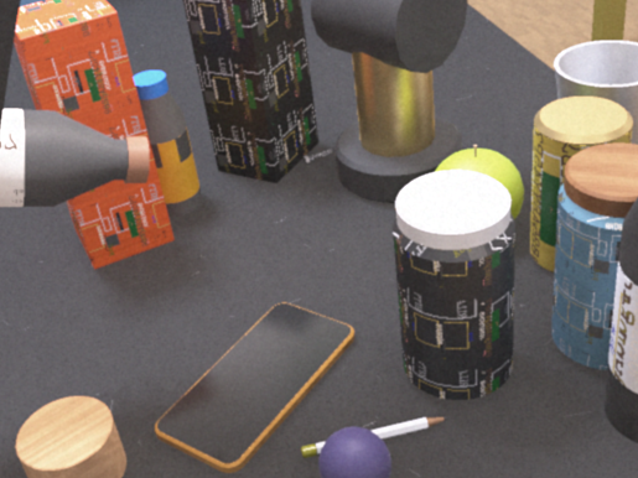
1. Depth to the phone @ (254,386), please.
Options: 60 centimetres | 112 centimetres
60 centimetres
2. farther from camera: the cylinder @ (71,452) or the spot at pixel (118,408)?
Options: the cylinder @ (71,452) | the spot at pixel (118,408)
the spot at pixel (118,408)
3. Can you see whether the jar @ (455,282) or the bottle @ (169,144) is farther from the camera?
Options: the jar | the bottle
the bottle
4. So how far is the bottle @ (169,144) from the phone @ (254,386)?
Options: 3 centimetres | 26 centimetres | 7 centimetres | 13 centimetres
26 centimetres
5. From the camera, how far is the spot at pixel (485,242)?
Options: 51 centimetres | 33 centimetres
51 centimetres
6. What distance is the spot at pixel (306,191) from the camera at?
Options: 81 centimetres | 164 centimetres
81 centimetres
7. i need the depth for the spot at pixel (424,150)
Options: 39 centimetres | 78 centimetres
78 centimetres
